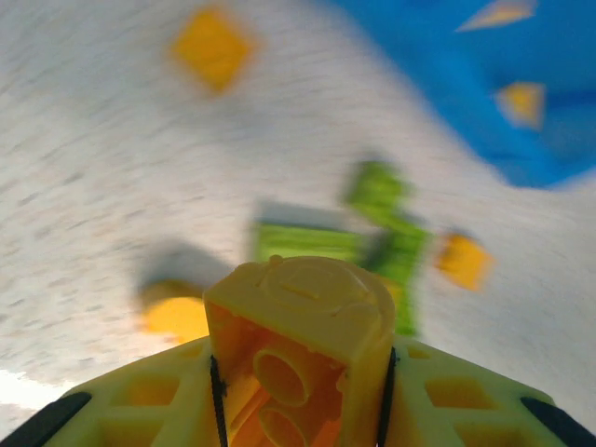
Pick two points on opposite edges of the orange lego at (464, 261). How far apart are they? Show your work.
Actual span ≈ 3.5 cm
Edges: (454, 282), (474, 242)
Apparent span = √((474 - 454)² + (282 - 242)²) = 45 px
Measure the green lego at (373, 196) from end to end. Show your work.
Actual span ≈ 3.4 cm
Edges: (364, 214), (389, 167)
Apparent span = √((389 - 364)² + (214 - 167)²) = 53 px
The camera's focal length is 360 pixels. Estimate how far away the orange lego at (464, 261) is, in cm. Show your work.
Distance from the camera = focal length · actual span / apparent span = 360 · 3.5 / 45 = 28.0 cm
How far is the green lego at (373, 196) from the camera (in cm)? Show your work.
Distance from the camera = focal length · actual span / apparent span = 360 · 3.4 / 53 = 23.1 cm
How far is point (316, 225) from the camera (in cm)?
22.7
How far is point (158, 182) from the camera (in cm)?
18.0
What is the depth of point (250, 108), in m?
0.198
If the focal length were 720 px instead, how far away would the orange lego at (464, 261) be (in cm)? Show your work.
Distance from the camera = focal length · actual span / apparent span = 720 · 3.5 / 45 = 56.0 cm
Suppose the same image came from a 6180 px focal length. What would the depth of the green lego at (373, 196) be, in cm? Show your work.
Distance from the camera = focal length · actual span / apparent span = 6180 · 3.4 / 53 = 396.5 cm
